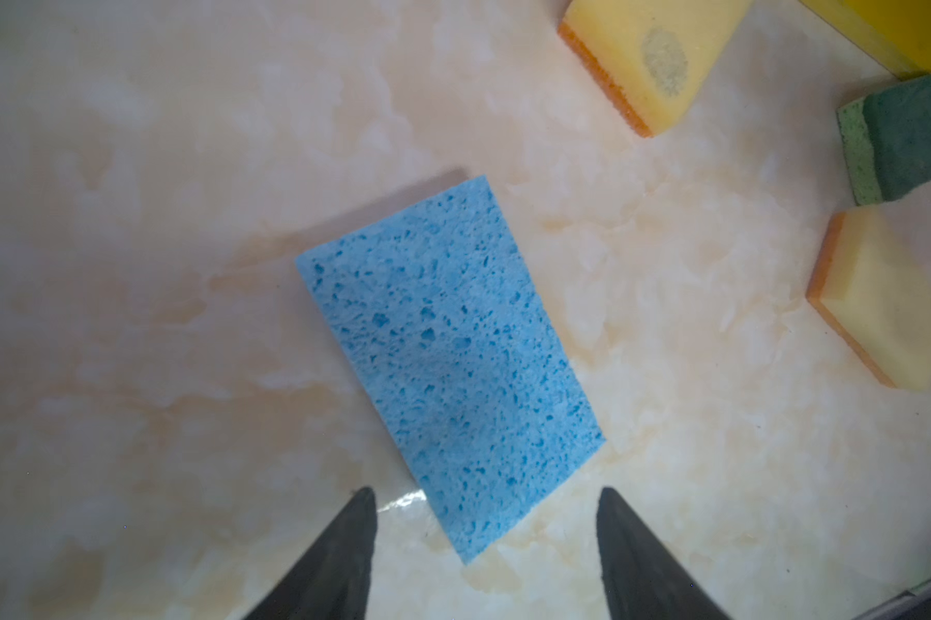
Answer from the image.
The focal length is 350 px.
(1) What's the distance from the claw tips to the blue sponge near 422,287 in m?
Solution: ~0.072 m
(2) What's the along-axis gap between the gripper tips and the yellow sponge near 874,295 in m?
Solution: ~0.136 m
(3) How far must the fingertips go to be at the dark green sponge near 881,125 in m?
Solution: ~0.343 m
(4) Right or left: which way to slide the gripper toward the yellow sponge near 874,295?
Solution: right
